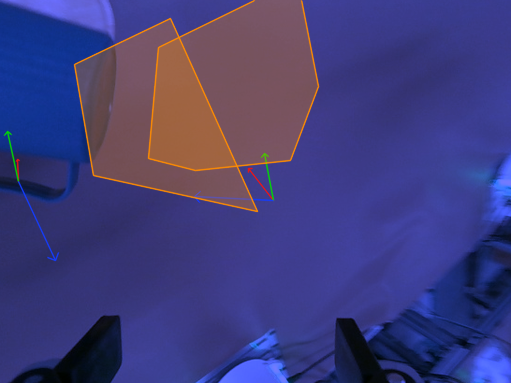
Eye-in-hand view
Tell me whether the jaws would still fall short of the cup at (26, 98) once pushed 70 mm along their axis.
no
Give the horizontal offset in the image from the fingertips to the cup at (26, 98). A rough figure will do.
114 mm left
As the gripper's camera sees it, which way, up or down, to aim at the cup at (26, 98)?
up
